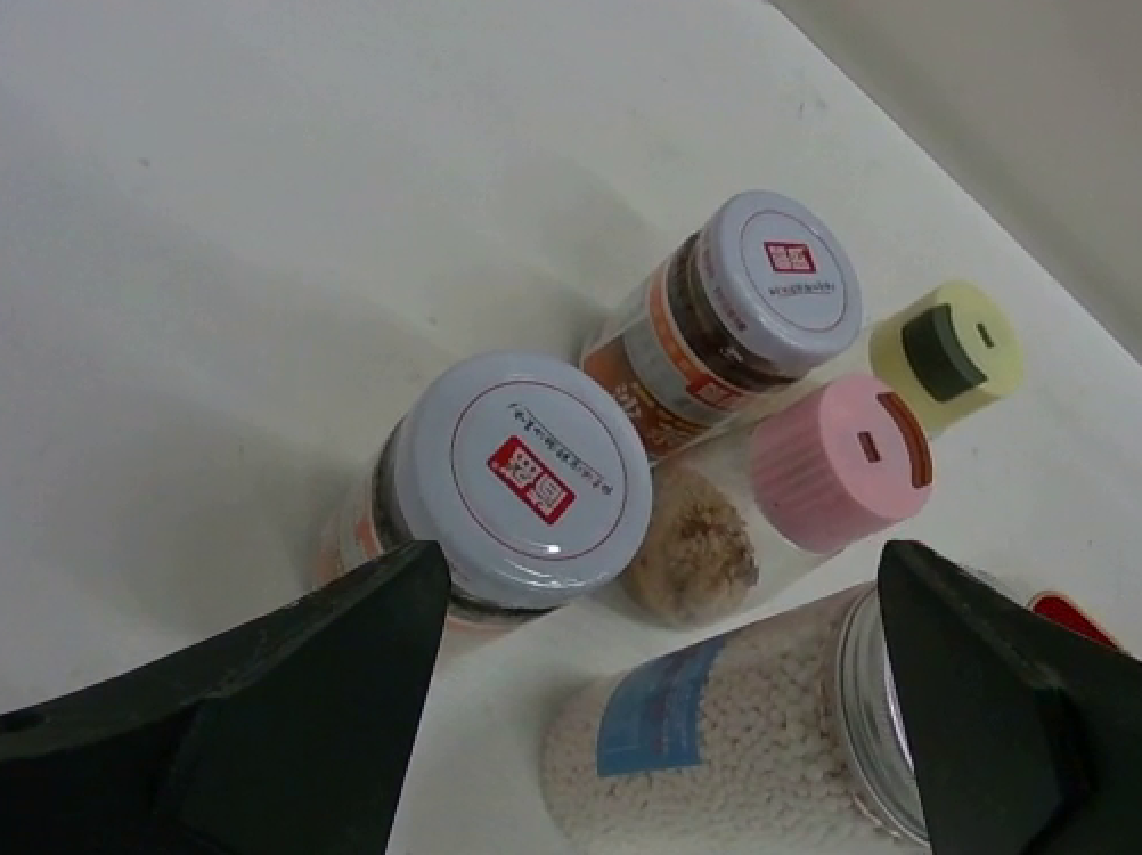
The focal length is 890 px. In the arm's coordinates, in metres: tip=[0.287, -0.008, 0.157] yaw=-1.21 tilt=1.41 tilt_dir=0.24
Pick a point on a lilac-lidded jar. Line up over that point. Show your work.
Lilac-lidded jar: at (773, 281)
Going straight down, the gripper lands at: (375, 719)
Offset right in the picture ≈ 0.072 m
Offset up in the picture ≈ 0.126 m
Picture right, in the arm's axes = (cos(yaw), sin(yaw)) = (cos(-1.21), sin(-1.21)) = (0.353, -0.936)
Picture up, in the arm's axes = (-sin(yaw), cos(yaw)) = (0.936, 0.353)
Move = offset right × picture right + offset up × picture up = 0.072 × (0.353, -0.936) + 0.126 × (0.936, 0.353) = (0.143, -0.023) m
Goal = tip + move = (0.287, -0.008) + (0.143, -0.023) = (0.430, -0.031) m
Distance to move = √(0.143² + (-0.023)²) = 0.145 m
Lined up before the move (within 0.02 m)? 0.145 ≥ 0.02, so no
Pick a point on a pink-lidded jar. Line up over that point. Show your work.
Pink-lidded jar: at (835, 457)
Going straight down, the gripper lands at: (375, 719)
Offset right in the picture ≈ 0.082 m
Offset up in the picture ≈ 0.061 m
Picture right, in the arm's axes = (cos(yaw), sin(yaw)) = (cos(-1.21), sin(-1.21)) = (0.353, -0.936)
Picture up, in the arm's axes = (-sin(yaw), cos(yaw)) = (0.936, 0.353)
Move = offset right × picture right + offset up × picture up = 0.082 × (0.353, -0.936) + 0.061 × (0.936, 0.353) = (0.086, -0.055) m
Goal = tip + move = (0.287, -0.008) + (0.086, -0.055) = (0.373, -0.063) m
Distance to move = √(0.086² + (-0.055)²) = 0.102 m
Lined up before the move (within 0.02 m)? 0.102 ≥ 0.02, so no
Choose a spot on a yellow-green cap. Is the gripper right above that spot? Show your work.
Yellow-green cap: at (951, 349)
Going straight down, the gripper lands at: (375, 719)
Offset right in the picture ≈ 0.140 m
Offset up in the picture ≈ 0.119 m
Picture right, in the arm's axes = (cos(yaw), sin(yaw)) = (cos(-1.21), sin(-1.21)) = (0.353, -0.936)
Picture up, in the arm's axes = (-sin(yaw), cos(yaw)) = (0.936, 0.353)
Move = offset right × picture right + offset up × picture up = 0.140 × (0.353, -0.936) + 0.119 × (0.936, 0.353) = (0.161, -0.089) m
Goal = tip + move = (0.287, -0.008) + (0.161, -0.089) = (0.448, -0.097) m
Distance to move = √(0.161² + (-0.089)²) = 0.184 m
Lined up (within 0.02 m)? 0.184 ≥ 0.02, so no
